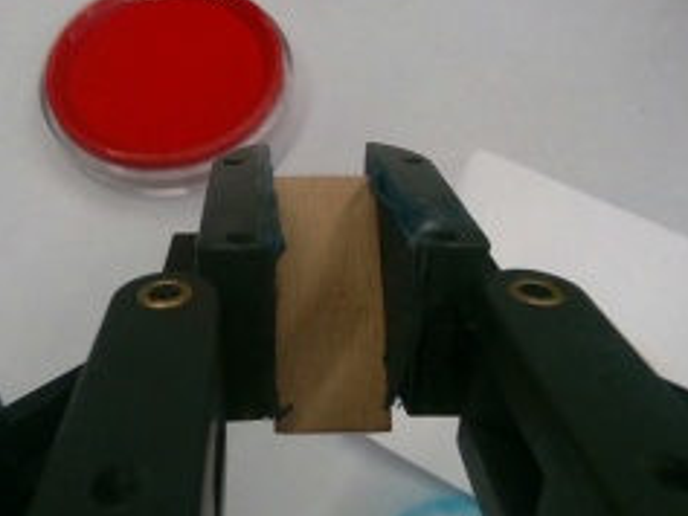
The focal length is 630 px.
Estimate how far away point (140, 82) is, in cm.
20.0
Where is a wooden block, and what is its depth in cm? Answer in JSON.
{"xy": [329, 276], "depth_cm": 9.6}
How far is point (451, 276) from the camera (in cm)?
8.2
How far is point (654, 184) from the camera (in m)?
0.197
